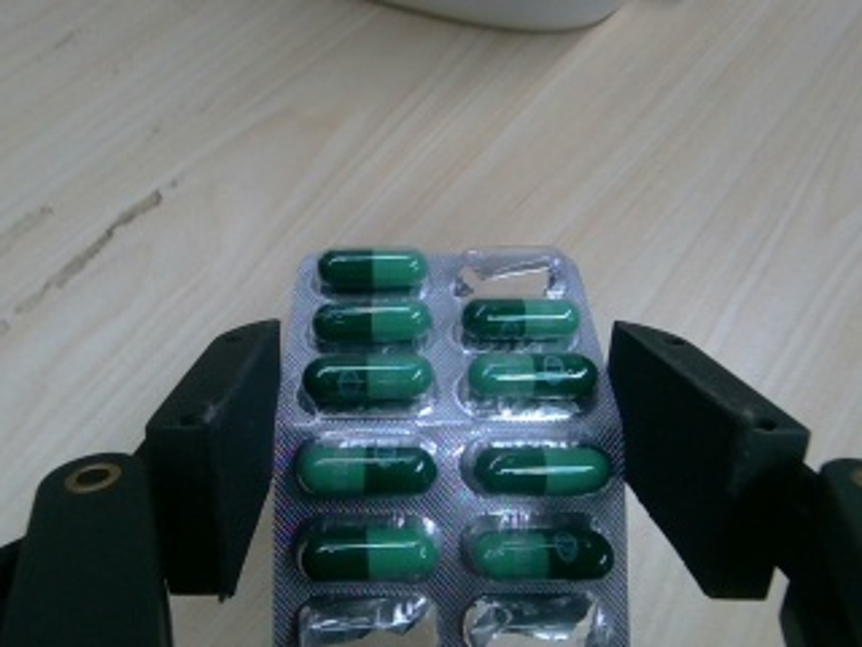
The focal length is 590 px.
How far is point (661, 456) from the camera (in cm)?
8.2
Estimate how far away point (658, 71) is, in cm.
24.5
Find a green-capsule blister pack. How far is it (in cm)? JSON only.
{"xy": [451, 532], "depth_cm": 7.9}
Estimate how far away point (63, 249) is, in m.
0.196
